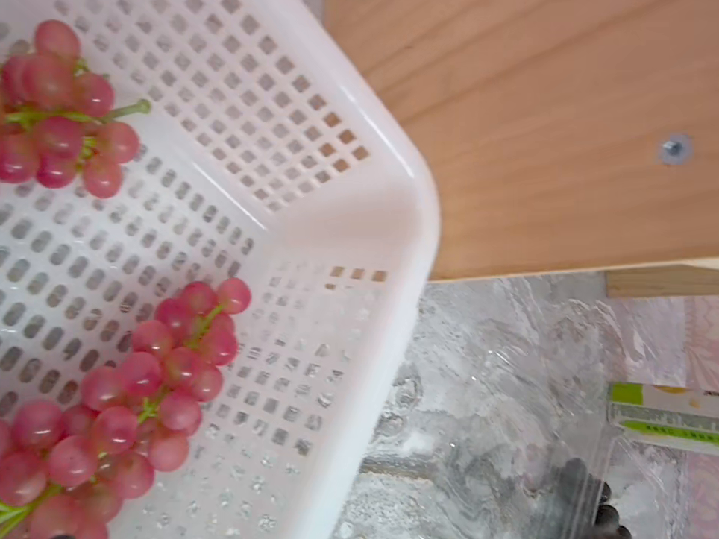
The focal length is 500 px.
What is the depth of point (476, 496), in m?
0.41
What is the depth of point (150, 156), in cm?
26.8
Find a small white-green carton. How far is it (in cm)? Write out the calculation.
Pixel: (686, 419)
Edge pixels: (697, 451), (705, 391)
Apparent size = √((705 - 697)² + (451 - 391)²) = 61 px
True size ≈ 5.4 cm
Distance from the camera = focal length × true size / apparent size = 500 × 5.4 / 61 = 44.3 cm
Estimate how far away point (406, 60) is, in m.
0.28
